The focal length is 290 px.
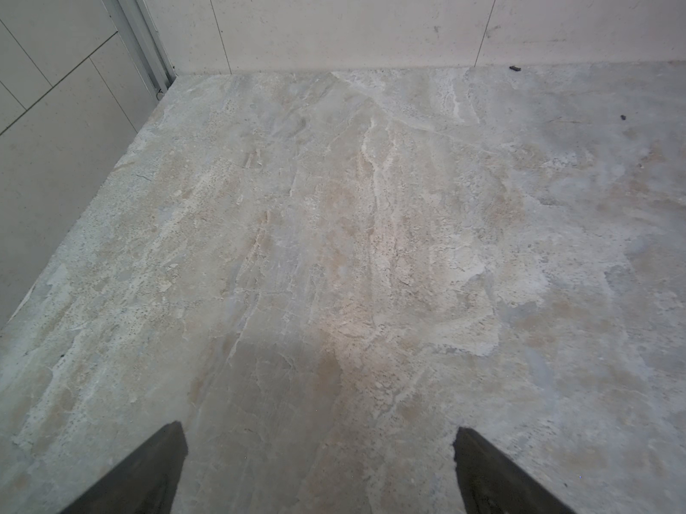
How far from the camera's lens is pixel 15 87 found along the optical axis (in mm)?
222

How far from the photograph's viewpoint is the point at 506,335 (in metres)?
0.17

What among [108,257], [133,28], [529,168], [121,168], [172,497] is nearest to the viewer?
[172,497]

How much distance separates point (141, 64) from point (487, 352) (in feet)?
1.48

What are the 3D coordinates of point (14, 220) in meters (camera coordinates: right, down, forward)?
(-0.268, -0.028, 0.219)

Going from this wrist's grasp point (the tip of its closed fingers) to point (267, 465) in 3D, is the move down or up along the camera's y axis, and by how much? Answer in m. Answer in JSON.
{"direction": "down", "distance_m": 0.043}

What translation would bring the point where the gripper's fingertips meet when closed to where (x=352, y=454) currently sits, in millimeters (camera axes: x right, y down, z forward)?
(10, 38, 45)

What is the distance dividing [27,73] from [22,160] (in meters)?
0.07

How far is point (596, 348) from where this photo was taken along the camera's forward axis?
0.16 meters

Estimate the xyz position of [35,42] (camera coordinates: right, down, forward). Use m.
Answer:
(-0.266, -0.174, 0.234)

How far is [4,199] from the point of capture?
212 mm

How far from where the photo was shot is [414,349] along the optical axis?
16.5cm

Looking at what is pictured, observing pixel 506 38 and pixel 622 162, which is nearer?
pixel 622 162

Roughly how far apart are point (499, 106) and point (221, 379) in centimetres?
31.8

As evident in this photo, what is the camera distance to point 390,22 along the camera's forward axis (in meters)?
0.31

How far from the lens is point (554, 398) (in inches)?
5.96

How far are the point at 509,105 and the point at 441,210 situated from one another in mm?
147

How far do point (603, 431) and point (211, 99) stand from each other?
40.6 cm

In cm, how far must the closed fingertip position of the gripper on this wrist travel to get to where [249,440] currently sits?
7.2

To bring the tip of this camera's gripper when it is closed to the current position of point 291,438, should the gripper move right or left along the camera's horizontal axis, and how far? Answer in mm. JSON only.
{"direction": "left", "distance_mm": 21}

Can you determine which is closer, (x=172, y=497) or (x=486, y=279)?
(x=172, y=497)

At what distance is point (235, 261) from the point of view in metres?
0.20

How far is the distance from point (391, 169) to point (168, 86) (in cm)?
32.2

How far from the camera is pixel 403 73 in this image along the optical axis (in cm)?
32.3

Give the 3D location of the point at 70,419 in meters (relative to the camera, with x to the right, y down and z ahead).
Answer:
(-0.148, 0.083, 0.146)

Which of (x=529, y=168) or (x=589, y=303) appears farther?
(x=529, y=168)

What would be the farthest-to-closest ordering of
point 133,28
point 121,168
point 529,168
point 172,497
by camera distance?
point 133,28 > point 121,168 > point 529,168 > point 172,497
